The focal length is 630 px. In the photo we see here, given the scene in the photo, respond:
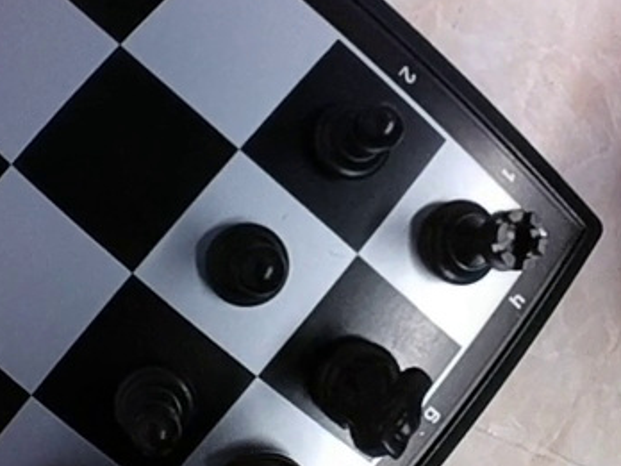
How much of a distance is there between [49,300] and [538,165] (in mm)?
109

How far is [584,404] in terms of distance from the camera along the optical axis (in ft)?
0.526

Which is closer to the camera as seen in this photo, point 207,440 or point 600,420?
point 207,440

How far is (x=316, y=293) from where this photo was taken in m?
0.125

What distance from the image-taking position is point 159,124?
118 mm

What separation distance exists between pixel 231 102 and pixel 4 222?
0.164 ft

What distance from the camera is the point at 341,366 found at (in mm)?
120

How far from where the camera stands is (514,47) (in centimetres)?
15.6

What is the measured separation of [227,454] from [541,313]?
0.077 m

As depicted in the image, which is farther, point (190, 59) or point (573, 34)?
point (573, 34)

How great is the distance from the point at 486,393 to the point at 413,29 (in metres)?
0.082

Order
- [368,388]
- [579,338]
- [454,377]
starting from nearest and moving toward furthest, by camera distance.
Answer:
1. [368,388]
2. [454,377]
3. [579,338]

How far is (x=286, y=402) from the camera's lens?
12.3cm

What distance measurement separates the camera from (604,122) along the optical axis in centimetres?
16.2

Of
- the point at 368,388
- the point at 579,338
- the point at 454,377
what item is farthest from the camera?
the point at 579,338

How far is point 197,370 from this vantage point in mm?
119

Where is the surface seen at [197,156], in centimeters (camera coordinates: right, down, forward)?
(-2.2, -1.5, 11.9)

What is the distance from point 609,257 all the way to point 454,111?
68mm

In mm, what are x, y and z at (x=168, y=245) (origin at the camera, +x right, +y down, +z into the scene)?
(-27, 2, 118)

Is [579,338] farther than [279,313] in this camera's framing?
Yes

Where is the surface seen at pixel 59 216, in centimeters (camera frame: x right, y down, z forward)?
(-4.7, -0.3, 11.3)

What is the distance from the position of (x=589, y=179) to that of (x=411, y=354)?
0.245 ft

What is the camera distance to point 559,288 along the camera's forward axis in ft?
0.460
